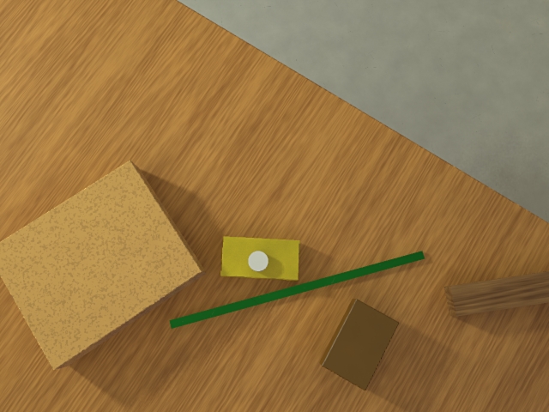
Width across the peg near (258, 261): 0.8 inches
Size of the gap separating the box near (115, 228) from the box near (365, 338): 6.0 inches
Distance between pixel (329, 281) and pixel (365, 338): 2.8 inches
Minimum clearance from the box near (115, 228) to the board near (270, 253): 0.7 inches
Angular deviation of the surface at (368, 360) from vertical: 90 deg
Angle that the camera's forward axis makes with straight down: 11 deg
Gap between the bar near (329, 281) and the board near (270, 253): 0.2 inches
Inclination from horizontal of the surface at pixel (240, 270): 0 deg
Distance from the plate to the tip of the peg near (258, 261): 0.3 inches
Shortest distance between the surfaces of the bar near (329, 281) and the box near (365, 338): 0.8 inches
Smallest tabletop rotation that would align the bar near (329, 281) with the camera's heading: 75 deg
